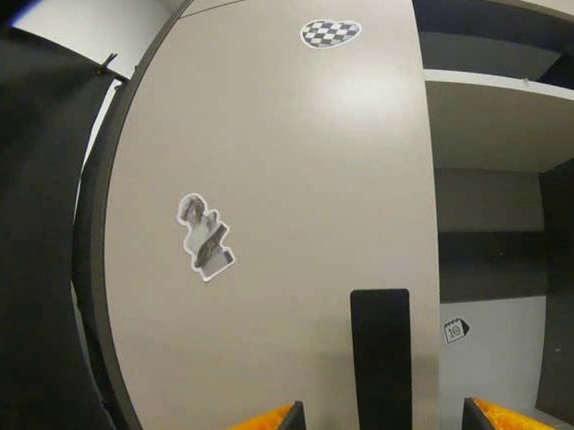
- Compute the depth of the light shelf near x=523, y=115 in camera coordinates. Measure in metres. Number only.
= 0.231
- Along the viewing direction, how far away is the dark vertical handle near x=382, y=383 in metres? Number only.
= 0.149
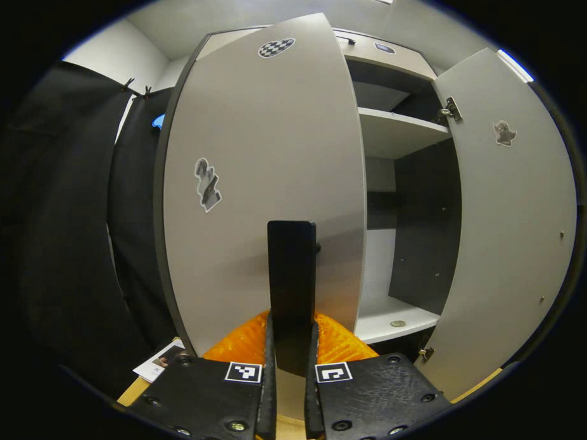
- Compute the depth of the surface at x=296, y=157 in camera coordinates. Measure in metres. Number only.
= 0.156
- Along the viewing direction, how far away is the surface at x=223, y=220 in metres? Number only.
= 0.155
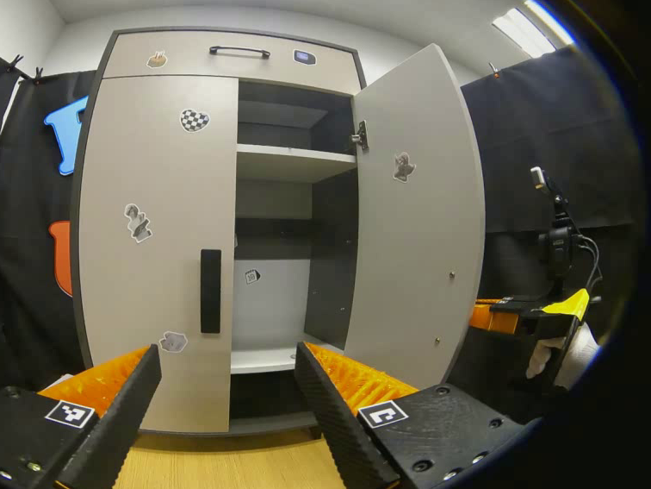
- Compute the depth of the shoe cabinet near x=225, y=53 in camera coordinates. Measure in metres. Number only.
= 0.362
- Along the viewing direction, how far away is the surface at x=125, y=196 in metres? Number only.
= 0.311
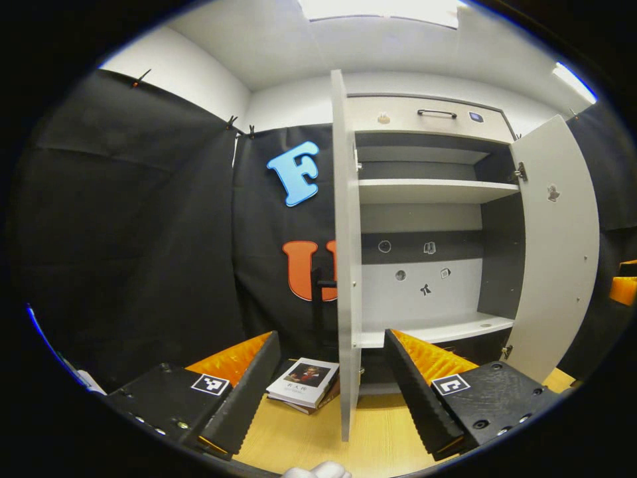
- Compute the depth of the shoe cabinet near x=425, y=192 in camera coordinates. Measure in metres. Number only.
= 0.426
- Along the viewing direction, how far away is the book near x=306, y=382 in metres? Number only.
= 0.465
